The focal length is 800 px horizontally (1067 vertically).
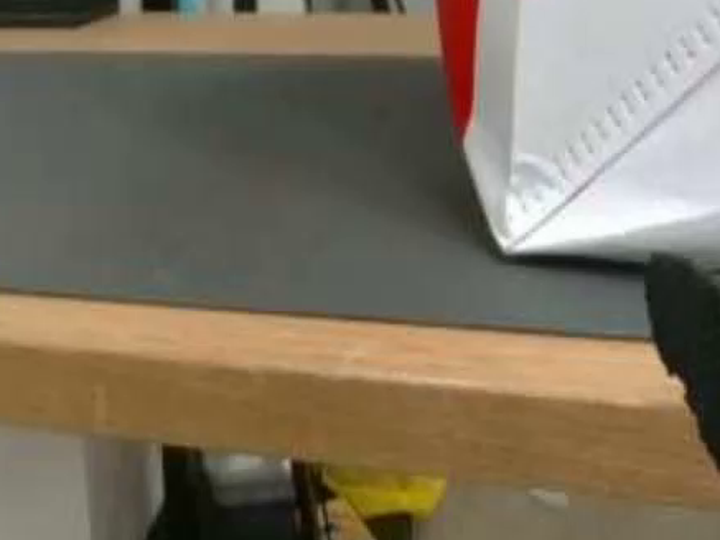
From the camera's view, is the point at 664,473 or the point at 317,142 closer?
the point at 664,473

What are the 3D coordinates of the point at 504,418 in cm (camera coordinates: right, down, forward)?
(3.6, 2.8, 20.8)

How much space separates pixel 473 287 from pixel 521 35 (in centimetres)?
6.0

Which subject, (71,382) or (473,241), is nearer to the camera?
(71,382)

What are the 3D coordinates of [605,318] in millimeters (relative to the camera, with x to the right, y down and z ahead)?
(68, 10, 235)

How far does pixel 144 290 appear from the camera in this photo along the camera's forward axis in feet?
0.81

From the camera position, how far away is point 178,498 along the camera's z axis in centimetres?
131.9

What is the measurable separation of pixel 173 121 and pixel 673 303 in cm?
34.3

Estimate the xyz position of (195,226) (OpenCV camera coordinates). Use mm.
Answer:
(-62, -12, 294)

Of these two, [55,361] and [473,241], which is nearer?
[55,361]

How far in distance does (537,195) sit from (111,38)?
20.56 inches

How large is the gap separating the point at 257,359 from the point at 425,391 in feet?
0.15

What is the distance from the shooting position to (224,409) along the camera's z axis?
0.22 metres

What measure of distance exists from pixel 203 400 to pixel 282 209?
10.0 centimetres

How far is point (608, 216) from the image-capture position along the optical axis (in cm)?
25.3

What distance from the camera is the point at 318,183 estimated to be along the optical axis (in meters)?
0.33

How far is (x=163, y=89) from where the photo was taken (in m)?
0.49

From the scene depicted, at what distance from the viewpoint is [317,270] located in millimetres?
260

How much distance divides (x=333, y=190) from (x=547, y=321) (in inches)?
4.74

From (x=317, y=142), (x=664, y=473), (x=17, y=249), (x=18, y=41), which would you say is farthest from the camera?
(x=18, y=41)

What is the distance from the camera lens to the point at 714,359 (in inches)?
4.54

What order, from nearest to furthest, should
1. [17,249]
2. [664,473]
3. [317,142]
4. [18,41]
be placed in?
[664,473] → [17,249] → [317,142] → [18,41]

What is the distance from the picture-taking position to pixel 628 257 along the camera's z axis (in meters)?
0.26
